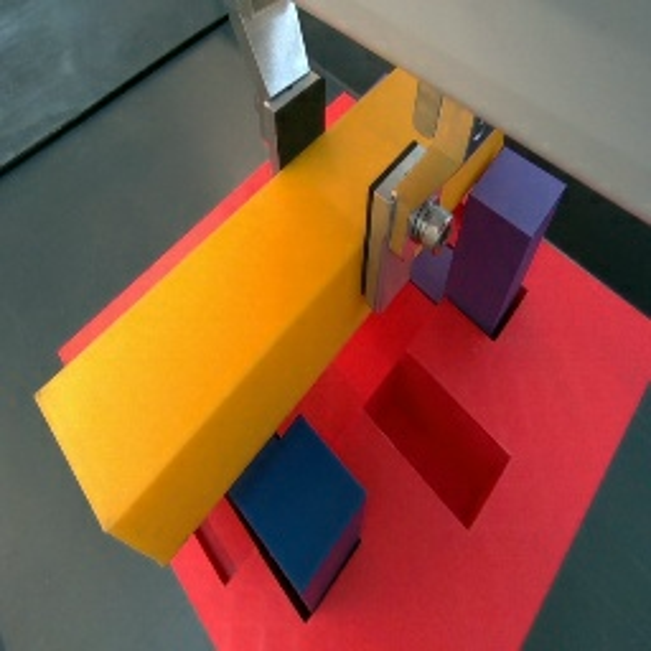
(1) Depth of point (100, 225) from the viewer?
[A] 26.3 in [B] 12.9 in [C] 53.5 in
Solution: B
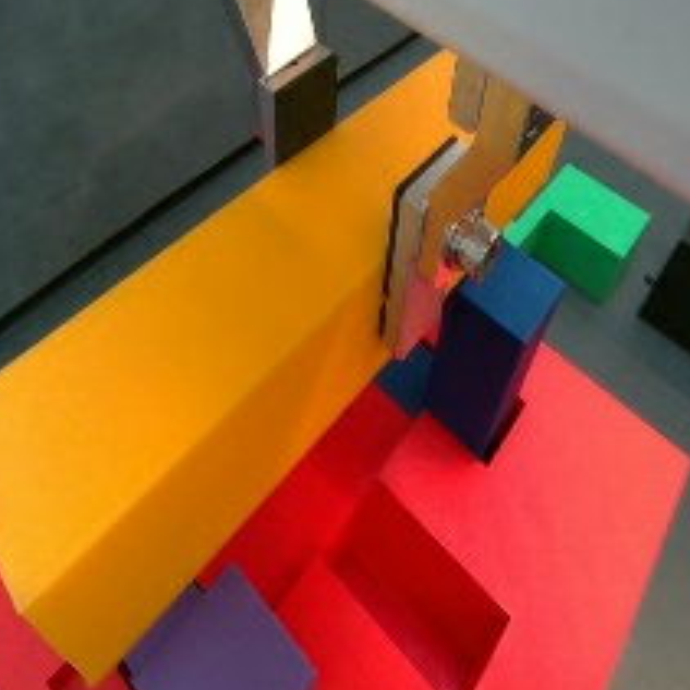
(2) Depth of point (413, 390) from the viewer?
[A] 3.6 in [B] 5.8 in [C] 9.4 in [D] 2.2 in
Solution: C
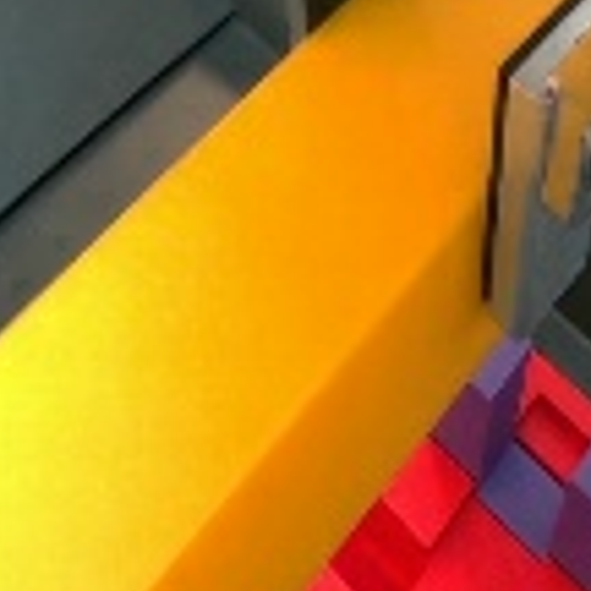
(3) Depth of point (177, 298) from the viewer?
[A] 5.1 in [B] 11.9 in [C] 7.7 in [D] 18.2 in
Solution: A
